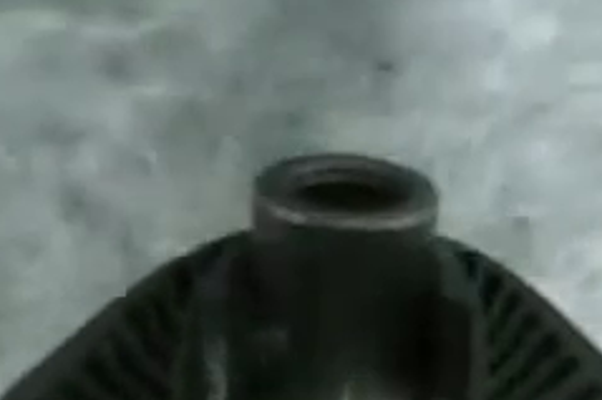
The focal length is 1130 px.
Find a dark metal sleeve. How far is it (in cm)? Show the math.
Position in the image: (338, 333)
Opposite edges: (258, 343), (419, 349)
Span in pixels = sqrt((419 - 258)^2 + (349 - 343)^2) = 161 px
Actual span ≈ 1.6 cm
Distance = focal length * actual span / span in pixels = 1130 * 1.6 / 161 = 11.2 cm
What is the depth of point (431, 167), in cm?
14.3
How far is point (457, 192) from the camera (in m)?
0.14
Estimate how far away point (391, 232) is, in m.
0.11
